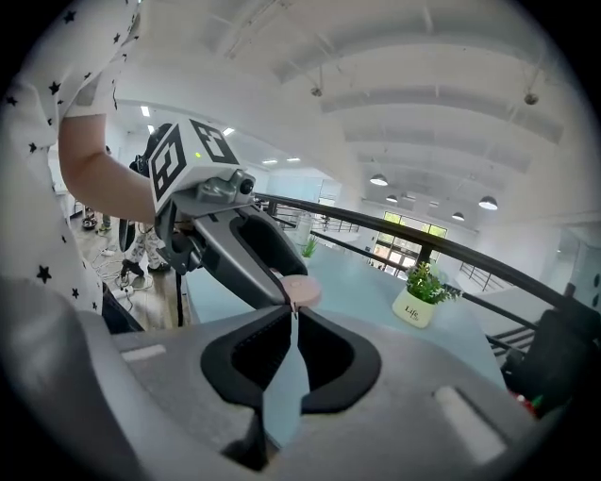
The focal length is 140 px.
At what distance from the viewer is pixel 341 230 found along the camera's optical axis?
618.9cm

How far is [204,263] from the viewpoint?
0.356ft

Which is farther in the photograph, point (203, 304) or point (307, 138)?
point (307, 138)

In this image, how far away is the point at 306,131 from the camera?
3.29 metres

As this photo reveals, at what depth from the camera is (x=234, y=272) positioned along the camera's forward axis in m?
0.10

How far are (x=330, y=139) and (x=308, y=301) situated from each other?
502.6 cm

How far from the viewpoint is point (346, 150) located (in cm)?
445.1

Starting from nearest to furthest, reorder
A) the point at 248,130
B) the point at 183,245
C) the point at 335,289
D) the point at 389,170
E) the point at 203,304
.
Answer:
1. the point at 183,245
2. the point at 203,304
3. the point at 335,289
4. the point at 248,130
5. the point at 389,170

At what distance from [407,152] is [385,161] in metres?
0.95

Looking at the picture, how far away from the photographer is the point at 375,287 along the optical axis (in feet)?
1.71

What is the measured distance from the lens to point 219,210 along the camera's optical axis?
4.67 inches

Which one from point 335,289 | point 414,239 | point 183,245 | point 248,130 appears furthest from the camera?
point 248,130

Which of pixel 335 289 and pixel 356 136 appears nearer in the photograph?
pixel 335 289

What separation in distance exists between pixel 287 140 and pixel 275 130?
0.44 meters

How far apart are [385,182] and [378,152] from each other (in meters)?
1.35

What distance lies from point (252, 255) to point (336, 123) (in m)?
4.92

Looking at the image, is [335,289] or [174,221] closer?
[174,221]

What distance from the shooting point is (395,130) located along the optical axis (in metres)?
2.85

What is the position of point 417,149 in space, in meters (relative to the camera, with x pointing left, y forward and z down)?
(-3.416, 3.048, -2.612)

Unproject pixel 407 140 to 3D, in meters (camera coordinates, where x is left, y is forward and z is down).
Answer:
(-2.989, 2.944, -2.769)

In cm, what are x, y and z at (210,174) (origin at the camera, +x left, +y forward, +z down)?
(7.8, 10.6, -5.7)

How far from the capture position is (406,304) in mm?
343

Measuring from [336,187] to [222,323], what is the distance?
238.91 inches
